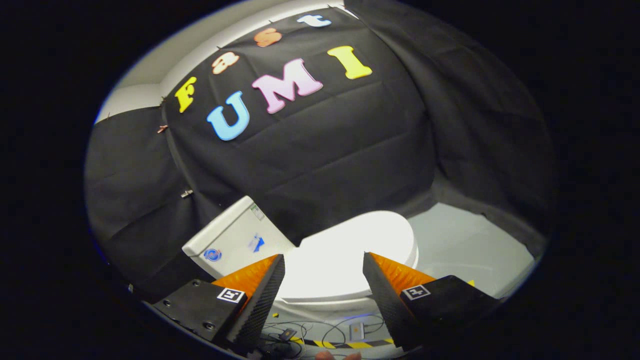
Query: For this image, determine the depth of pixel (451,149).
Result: 770 millimetres
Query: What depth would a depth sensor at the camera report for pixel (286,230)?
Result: 1155 millimetres
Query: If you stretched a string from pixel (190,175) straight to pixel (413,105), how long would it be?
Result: 1740 millimetres
